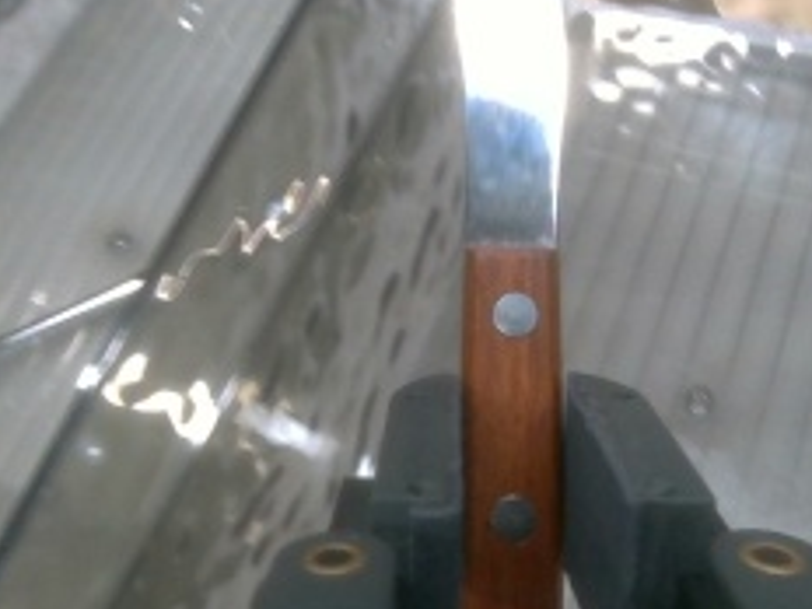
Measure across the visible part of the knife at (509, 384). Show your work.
Actual span ≈ 1.1 cm
Endpoints: (465, 384), (559, 385)
Apparent span = √((559 − 465)² + (385 − 384)²) = 94 px
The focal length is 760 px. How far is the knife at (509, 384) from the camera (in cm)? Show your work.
Depth = focal length × actual span / apparent span = 760 × 1.1 / 94 = 8.9 cm
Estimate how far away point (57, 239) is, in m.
0.244
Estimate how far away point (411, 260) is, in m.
0.178
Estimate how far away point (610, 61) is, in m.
0.244
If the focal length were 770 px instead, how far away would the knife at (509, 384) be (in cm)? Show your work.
Depth = focal length × actual span / apparent span = 770 × 1.1 / 94 = 9.0 cm
